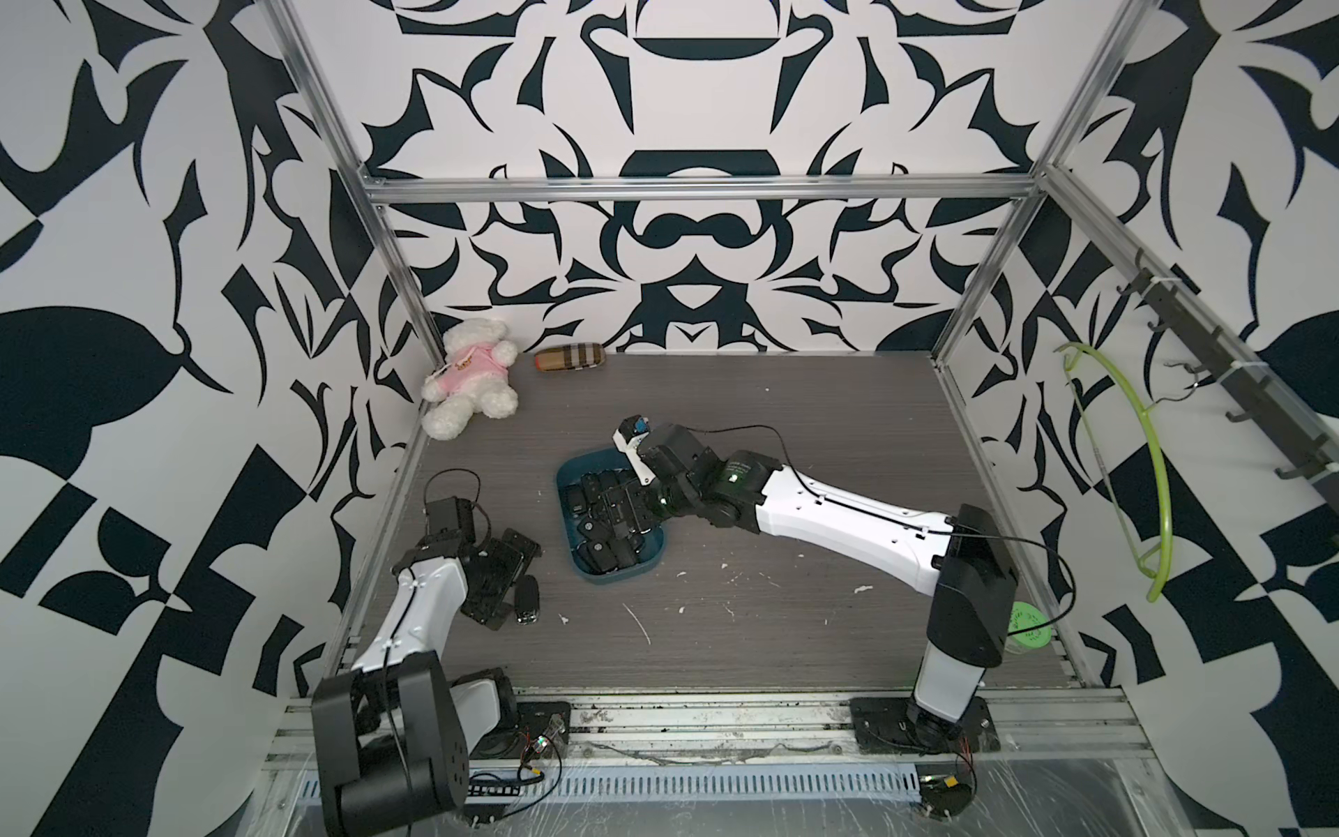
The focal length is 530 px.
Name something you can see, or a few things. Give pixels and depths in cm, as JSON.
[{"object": "black car key right side", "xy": [642, 519], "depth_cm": 69.3}, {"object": "black car key", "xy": [526, 600], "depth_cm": 86.4}, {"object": "black car key", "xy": [596, 538], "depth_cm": 91.5}, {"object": "black car key box front", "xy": [593, 556], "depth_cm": 89.1}, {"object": "black car key", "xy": [625, 549], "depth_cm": 90.1}, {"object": "teal plastic storage box", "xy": [575, 464], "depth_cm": 96.7}]
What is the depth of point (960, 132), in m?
0.887
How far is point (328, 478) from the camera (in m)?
0.876
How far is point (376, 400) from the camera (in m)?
1.004
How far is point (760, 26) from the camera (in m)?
0.763
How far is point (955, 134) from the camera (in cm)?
89.0
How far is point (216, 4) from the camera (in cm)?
65.4
